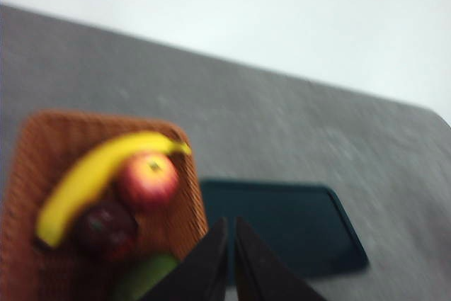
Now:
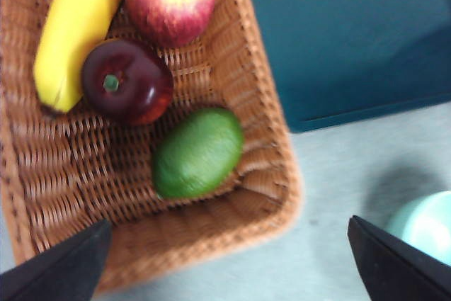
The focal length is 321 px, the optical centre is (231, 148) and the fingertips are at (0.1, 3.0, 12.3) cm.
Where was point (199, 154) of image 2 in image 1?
[149, 283]
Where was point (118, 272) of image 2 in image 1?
out of view
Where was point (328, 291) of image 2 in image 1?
out of view
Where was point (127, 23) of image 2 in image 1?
[113, 198]
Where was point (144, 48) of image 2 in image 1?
[125, 207]
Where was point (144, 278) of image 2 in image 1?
out of view
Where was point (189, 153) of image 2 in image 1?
[140, 282]
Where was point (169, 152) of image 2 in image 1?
[125, 281]
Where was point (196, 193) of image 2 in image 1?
out of view
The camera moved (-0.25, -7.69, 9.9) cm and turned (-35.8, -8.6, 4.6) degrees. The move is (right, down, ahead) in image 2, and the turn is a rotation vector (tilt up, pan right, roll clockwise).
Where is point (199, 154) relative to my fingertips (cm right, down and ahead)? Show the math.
Match in image 1: (149, 283)
Lens distortion: small
Corrected for the turn = (149, 283) rotated by (35.8, 8.6, -4.6) degrees = (206, 77)
Shift in y = 77 − 154 = -77 px
Pixels from centre = 77 − 148 = -71 px
Depth = (focal length × move down − pixels from centre × move ahead) / shift = (321 × (-7.69) − (-71) × 9.9) / (-77) = (-2468.49 − (-702.9)) / (-77) = -1765.59 / (-77) = 22.9 cm
Right of the camera = (x − centre x) × depth / focal length = (199 − 231) × 22.9 / 321 = -2.3 cm
Down from the camera = (y − centre y) × depth / focal length = (154 − 148) × 22.9 / 321 = 0.4 cm
Offset = (right, down, depth) − fingertips = (-2.3, 0.4, 22.9) − (0.1, 3.0, 12.3) = (-2.4, -2.6, 10.6) cm
Would the fingertips close on that exact spot? no
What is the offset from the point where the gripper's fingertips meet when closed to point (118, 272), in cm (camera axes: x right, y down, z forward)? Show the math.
Match in image 1: out of view, so can't triangulate
Depth by eye ≈ 20.7 cm
Right of the camera = (x − centre x) × depth / focal length = (118 − 231) × 20.7 / 321 = -7.3 cm
Down from the camera = (y − centre y) × depth / focal length = (272 − 148) × 20.7 / 321 = 8.0 cm
Offset = (right, down, depth) − fingertips = (-7.3, 8.0, 20.7) − (0.1, 3.0, 12.3) = (-7.4, 5.0, 8.4) cm
Would the fingertips close on that exact spot? no
